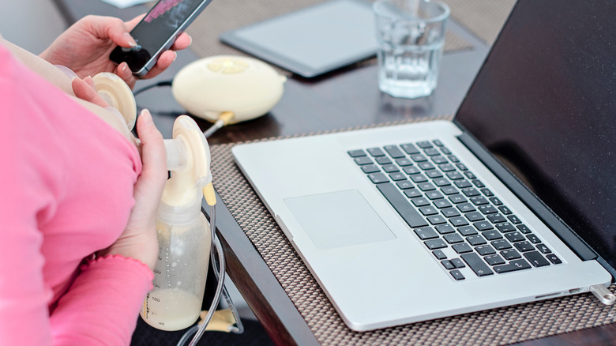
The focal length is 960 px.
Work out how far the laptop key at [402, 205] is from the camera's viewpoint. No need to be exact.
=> 103 cm.
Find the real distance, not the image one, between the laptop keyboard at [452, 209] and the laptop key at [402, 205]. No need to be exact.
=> roughly 5 cm
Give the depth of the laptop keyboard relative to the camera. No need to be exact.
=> The depth is 103 cm.
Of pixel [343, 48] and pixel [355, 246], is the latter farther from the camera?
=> Nope
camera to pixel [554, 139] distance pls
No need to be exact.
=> It's roughly 107 cm from the lens.
